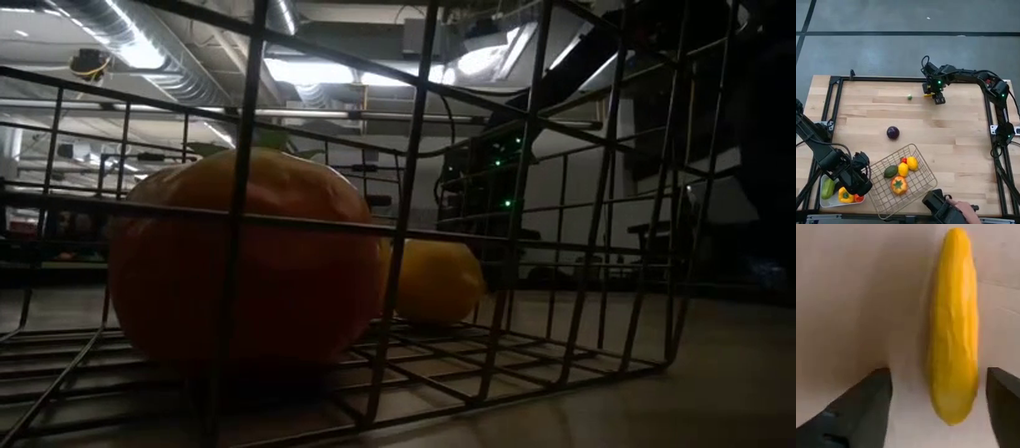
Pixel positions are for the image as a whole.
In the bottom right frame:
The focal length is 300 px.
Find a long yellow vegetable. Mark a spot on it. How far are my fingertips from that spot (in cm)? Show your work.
Where the fingertips would meet: at (932, 387), depth ≈ 10.9 cm
Long yellow vegetable: at (952, 326), depth ≈ 9.0 cm
Ahead = object depth - fingertip depth = 9.0 - 10.9 = -1.9 cm
Right of the fingertips ≈ 0.4 cm
Down from the fingertips ≈ -2.1 cm
Straight-line distance = √(ahead² + right² + down²) = √((-1.9)² + 0.4² + (-2.1)²) = 2.9 cm
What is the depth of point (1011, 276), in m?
0.100
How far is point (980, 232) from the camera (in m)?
0.096
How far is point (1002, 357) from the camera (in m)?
0.106
